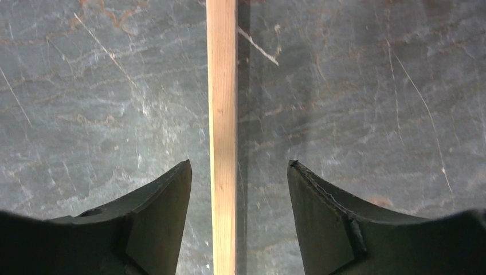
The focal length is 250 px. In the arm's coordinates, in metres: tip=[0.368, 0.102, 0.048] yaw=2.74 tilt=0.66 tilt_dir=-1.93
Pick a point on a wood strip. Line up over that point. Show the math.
Wood strip: at (220, 156)
Spot straight below the gripper: (241, 148)
Error right in the image ≈ -0.014 m
Error up in the image ≈ -0.002 m
Image right, in the arm's axes = (cos(yaw), sin(yaw)) = (cos(2.74), sin(2.74)) = (-0.920, 0.391)
Image up, in the arm's axes = (-sin(yaw), cos(yaw)) = (-0.391, -0.920)
Move = error right × image right + error up × image up = -0.014 × (-0.920, 0.391) + (-0.002) × (-0.391, -0.920) = (0.014, -0.004) m
New position = tip + move = (0.368, 0.102) + (0.014, -0.004) = (0.382, 0.098) m
Distance to move = √(0.014² + (-0.004)²) = 0.015 m
Lined up to begin with (within 0.02 m)? 0.015 < 0.02, so yes
